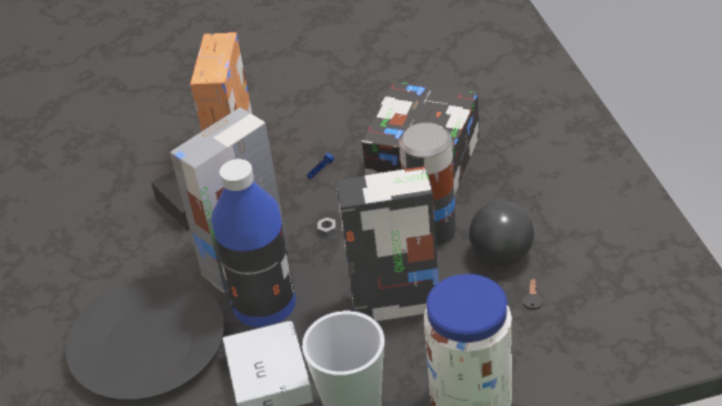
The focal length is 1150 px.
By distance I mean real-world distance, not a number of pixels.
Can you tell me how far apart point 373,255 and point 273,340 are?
0.423 ft

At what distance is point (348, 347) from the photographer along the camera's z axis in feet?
3.506

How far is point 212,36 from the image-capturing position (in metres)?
1.277

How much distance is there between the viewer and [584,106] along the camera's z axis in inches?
54.53

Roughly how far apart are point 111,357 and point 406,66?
559 millimetres

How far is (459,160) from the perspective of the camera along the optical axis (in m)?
1.285

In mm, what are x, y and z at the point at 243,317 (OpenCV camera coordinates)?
(-120, 117, 1170)

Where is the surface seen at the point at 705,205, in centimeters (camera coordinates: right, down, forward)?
(74.7, 0.5, 251.0)

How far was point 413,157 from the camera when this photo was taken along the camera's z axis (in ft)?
3.769

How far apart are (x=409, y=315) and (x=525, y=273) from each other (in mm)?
131

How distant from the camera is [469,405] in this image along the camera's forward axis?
1026 mm

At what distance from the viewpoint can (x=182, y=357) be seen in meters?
1.145

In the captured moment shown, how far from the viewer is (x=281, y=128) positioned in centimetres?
140.8

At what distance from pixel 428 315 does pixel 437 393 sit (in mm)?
93
